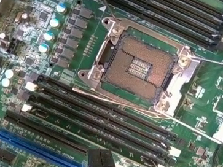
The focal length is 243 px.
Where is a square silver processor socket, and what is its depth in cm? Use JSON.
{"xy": [137, 64], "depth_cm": 23.3}
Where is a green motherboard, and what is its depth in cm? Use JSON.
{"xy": [38, 24], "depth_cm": 23.5}
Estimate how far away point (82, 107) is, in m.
0.234
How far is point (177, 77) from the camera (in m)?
0.226
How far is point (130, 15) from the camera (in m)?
0.231
